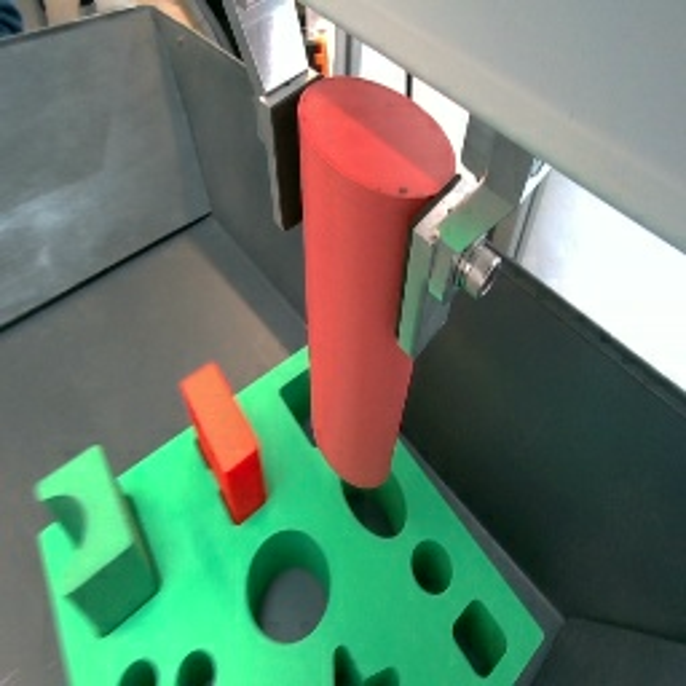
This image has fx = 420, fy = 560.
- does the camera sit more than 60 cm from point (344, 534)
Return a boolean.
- False
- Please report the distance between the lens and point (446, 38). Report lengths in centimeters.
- Its depth is about 7.4 cm.
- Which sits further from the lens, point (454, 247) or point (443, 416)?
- Looks like point (443, 416).
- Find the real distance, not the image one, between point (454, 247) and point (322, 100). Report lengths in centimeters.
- Around 5.9 cm.
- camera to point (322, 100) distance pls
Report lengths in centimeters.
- The camera is 13.3 cm from point (322, 100).
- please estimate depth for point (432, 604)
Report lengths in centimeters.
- 25.6 cm, roughly.
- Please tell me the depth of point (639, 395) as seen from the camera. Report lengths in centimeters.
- It's about 23.6 cm away.
